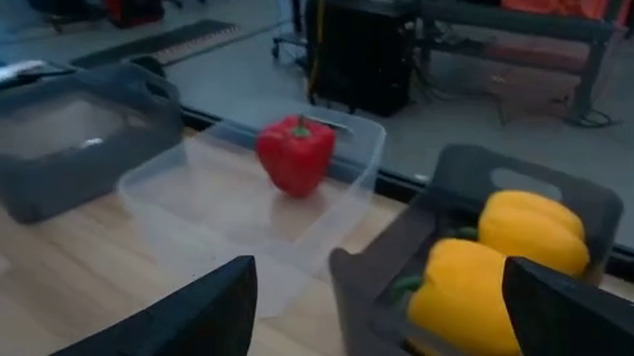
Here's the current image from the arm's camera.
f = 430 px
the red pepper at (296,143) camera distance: 0.38 m
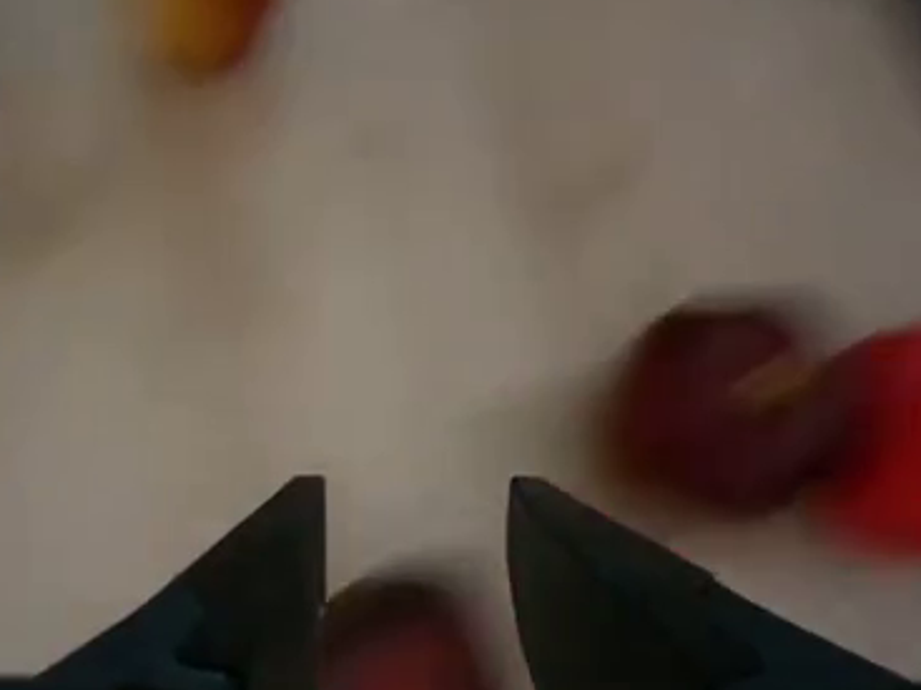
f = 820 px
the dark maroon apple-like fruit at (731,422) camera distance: 0.21 m
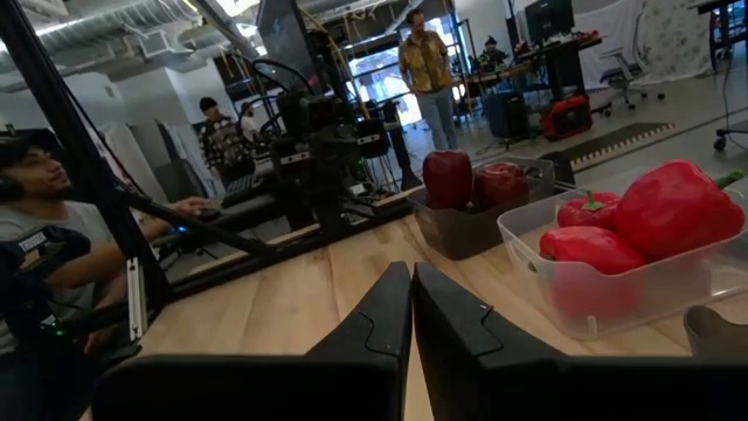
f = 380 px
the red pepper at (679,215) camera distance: 0.29 m
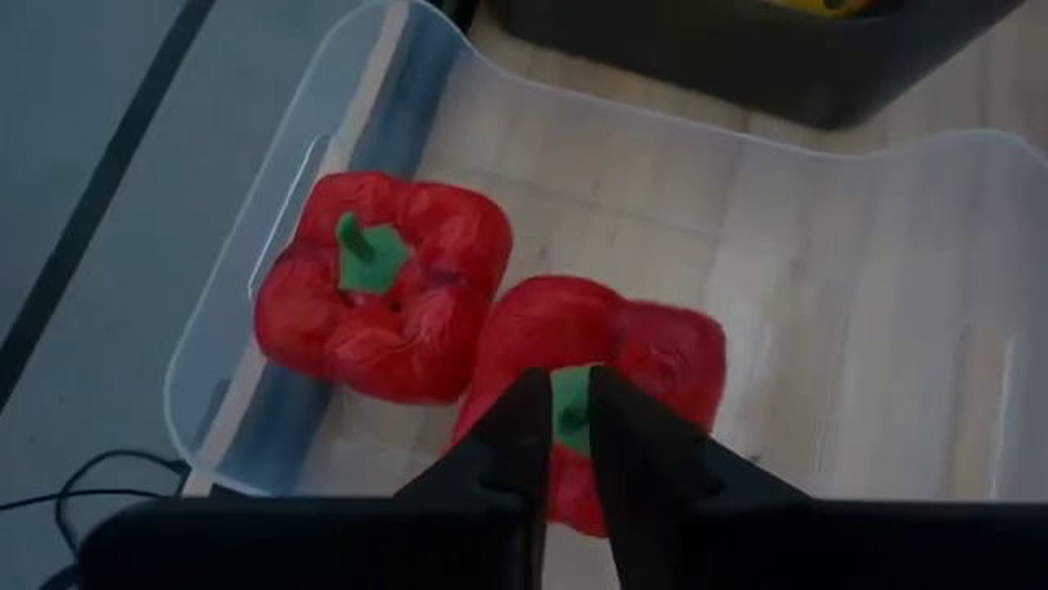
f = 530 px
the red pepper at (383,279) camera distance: 0.12 m
